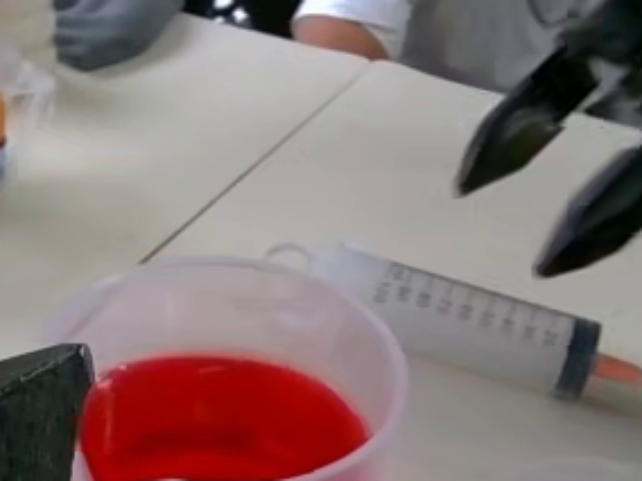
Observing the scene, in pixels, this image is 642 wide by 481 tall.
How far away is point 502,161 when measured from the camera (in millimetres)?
362

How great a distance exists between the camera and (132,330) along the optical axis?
260mm

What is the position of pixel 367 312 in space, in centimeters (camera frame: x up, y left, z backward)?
(-2.0, -1.3, -24.3)

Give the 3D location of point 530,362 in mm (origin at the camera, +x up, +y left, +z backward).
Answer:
(-53, -90, -380)

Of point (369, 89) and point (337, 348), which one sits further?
point (369, 89)

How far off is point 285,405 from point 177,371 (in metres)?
0.034

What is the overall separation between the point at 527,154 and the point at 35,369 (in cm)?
30.0

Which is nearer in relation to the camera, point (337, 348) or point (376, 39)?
point (337, 348)

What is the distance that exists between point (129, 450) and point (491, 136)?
0.623ft

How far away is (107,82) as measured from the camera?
2.025 ft

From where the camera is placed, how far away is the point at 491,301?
38.8cm

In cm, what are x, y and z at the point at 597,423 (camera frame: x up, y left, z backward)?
(-7.8, -11.7, -37.3)

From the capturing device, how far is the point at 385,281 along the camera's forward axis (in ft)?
1.282

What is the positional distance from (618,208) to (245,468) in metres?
0.146

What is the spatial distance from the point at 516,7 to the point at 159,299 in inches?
32.53

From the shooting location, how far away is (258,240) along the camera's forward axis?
0.463m

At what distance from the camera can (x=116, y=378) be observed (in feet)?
0.828

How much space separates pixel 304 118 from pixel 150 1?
178 mm

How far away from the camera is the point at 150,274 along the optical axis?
259 mm

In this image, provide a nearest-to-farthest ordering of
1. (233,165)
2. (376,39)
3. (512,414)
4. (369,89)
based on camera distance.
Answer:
(512,414), (233,165), (369,89), (376,39)

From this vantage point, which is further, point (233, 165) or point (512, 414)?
point (233, 165)

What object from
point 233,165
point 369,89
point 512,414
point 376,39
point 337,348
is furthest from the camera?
point 376,39

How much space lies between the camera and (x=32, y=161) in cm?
50.5
